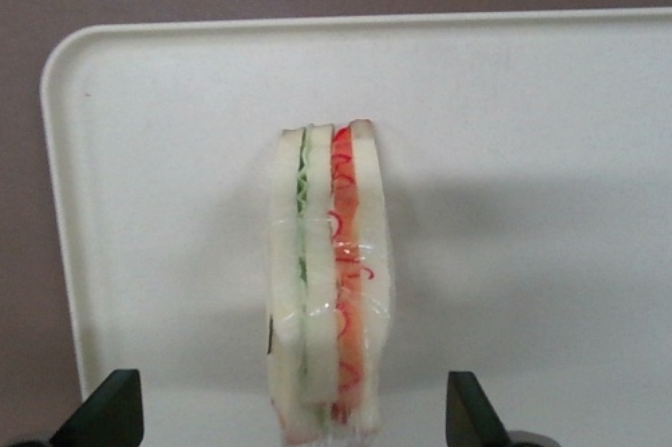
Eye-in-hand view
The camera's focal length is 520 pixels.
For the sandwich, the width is 0.046 m.
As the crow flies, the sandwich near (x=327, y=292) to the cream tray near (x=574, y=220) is 0.157 m.
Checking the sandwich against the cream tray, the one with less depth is the sandwich.
